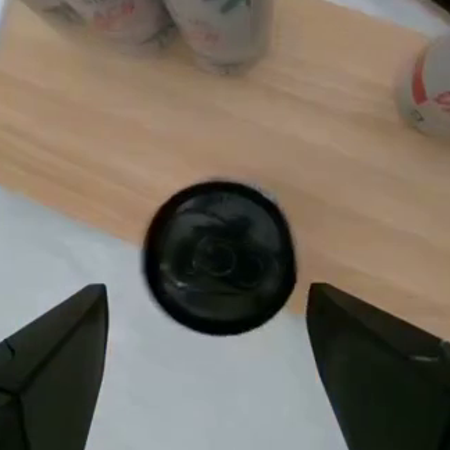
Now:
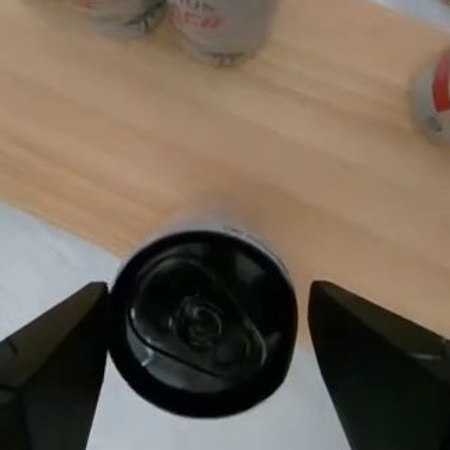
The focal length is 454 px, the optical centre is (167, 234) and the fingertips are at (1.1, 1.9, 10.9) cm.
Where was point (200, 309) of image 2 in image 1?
[215, 245]
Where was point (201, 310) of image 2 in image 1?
[216, 246]
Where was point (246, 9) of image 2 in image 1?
[238, 23]
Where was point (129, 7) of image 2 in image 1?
[144, 28]
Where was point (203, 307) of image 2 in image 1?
[218, 244]
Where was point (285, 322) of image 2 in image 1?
[286, 274]
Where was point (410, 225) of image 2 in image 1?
[404, 210]
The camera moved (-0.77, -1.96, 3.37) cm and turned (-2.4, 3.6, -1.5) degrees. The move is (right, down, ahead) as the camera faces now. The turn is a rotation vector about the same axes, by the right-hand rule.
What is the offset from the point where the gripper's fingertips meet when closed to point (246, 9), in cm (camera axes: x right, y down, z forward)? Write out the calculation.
Match in image 1: (238, 23)
Lens distortion: small
With the camera's turn undone = (238, 23) rotated by (2.4, -3.6, 1.5) degrees = (216, 3)
Shift in x = 216 − 246 = -30 px
Pixels from centre = 216 − 167 = 49 px
Depth = (focal length × move right − pixels from centre × move ahead) ÷ shift = (454 × (-0.77) − 49 × 3.37) ÷ (-30) = (-349.58 − 165.13) ÷ (-30) = -514.71 ÷ (-30) = 17.2 cm
Right of the camera = (x − centre x) × depth ÷ focal length = (246 − 167) × 17.2 ÷ 454 = 3.0 cm
Down from the camera = (y − centre y) × depth ÷ focal length = (9 − 234) × 17.2 ÷ 454 = -8.5 cm
From the fingertips = (right, down, depth) − fingertips = (3.0, -8.5, 17.2) − (1.1, 1.9, 10.9) = (1.9, -10.4, 6.3) cm
Between the fingers? no
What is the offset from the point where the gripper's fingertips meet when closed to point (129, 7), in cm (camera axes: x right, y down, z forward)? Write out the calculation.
Match in image 1: (144, 28)
Lens distortion: small
With the camera's turn undone = (144, 28) rotated by (2.4, -3.6, 1.5) degrees = (120, 3)
Shift in x = 120 − 129 = -9 px, too small to triangulate
Depth ≈ 22.3 cm
Right of the camera = (x − centre x) × depth ÷ focal length = (129 − 167) × 22.3 ÷ 454 = -1.9 cm
Down from the camera = (y − centre y) × depth ÷ focal length = (7 − 234) × 22.3 ÷ 454 = -11.2 cm
From the fingertips = (right, down, depth) − fingertips = (-1.9, -11.2, 22.3) − (1.1, 1.9, 10.9) = (-3.0, -13.1, 11.4) cm
Between the fingers? no
